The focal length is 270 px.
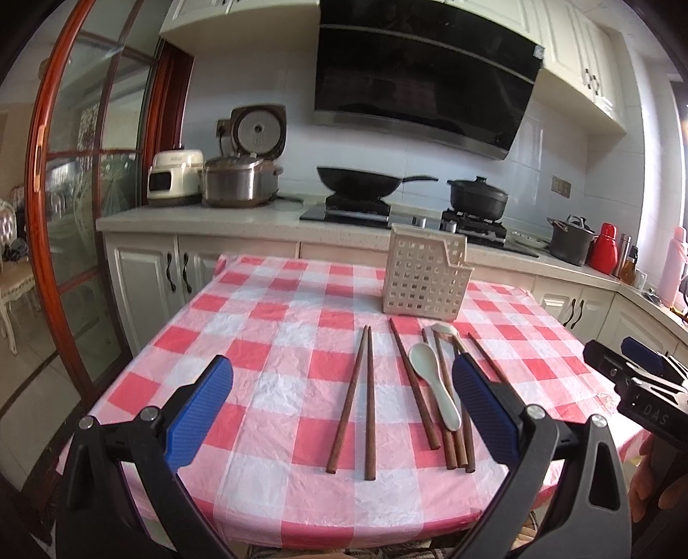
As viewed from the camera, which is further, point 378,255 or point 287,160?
point 287,160

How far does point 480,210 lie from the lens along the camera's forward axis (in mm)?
823

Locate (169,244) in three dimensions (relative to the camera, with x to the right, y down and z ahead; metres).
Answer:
(-0.525, -0.115, 0.674)

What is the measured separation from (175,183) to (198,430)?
101.6 cm

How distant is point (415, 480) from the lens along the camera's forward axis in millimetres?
180

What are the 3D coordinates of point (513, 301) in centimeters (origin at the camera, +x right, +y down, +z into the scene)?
(44.3, 4.7, 58.8)

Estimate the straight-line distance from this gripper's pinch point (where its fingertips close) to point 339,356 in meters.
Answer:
0.22

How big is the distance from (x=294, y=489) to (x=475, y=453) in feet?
0.58

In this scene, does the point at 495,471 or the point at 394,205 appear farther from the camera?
the point at 394,205

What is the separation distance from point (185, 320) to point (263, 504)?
31.0cm

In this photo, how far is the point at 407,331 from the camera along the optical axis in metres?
0.41

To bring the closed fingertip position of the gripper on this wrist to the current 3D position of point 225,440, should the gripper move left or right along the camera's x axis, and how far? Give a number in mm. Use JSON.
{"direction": "left", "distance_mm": 109}

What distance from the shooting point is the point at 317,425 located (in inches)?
9.24

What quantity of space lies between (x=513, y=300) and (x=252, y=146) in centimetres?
114.0

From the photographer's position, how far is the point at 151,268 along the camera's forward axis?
0.70 metres

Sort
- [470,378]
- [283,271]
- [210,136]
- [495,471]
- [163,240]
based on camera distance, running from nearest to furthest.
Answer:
[470,378] → [495,471] → [283,271] → [163,240] → [210,136]

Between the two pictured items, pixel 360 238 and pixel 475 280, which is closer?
pixel 360 238

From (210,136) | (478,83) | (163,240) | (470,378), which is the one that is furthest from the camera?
(210,136)

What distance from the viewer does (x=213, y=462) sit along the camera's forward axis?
0.17 meters

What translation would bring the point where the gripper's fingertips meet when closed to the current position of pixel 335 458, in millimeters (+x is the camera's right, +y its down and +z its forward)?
(-6, 119, 66)

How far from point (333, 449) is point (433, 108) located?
1154mm

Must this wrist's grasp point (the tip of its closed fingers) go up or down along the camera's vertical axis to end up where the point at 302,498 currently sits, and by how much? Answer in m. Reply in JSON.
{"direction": "down", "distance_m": 0.138}

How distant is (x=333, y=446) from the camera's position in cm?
21.0

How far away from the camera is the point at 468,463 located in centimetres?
18.9

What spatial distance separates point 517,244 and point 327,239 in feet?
2.73

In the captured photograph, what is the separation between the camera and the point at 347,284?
22.33 inches

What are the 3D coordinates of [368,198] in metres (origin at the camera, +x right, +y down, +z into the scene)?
(0.085, -0.281, 0.853)
